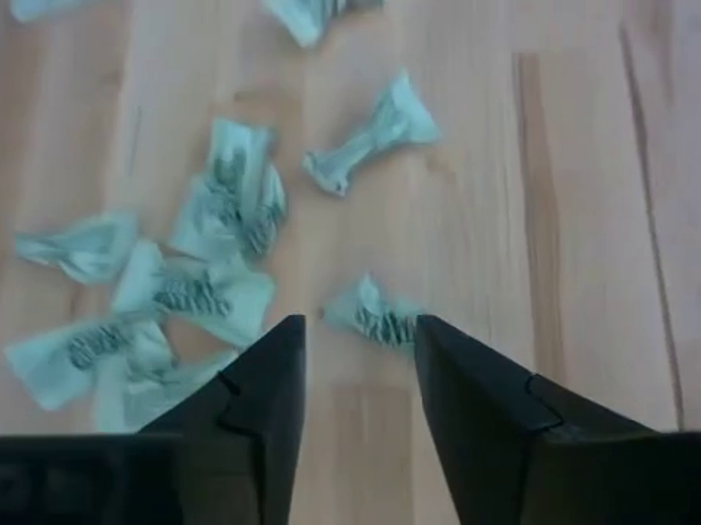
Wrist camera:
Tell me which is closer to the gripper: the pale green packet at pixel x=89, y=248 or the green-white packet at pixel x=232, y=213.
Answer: The green-white packet
